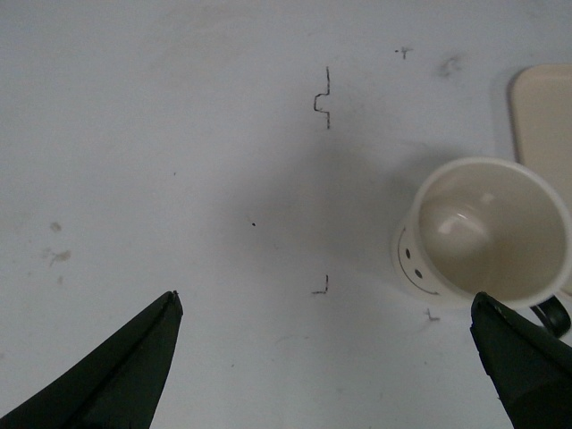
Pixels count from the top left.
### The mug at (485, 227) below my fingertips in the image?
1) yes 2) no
2) no

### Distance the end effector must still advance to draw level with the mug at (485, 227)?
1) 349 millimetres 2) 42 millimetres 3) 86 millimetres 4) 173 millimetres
4) 173 millimetres

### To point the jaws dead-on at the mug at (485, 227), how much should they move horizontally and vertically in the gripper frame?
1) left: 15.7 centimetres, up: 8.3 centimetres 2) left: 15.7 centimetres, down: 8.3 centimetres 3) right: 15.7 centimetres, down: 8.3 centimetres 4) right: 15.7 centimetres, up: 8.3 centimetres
3) right: 15.7 centimetres, down: 8.3 centimetres

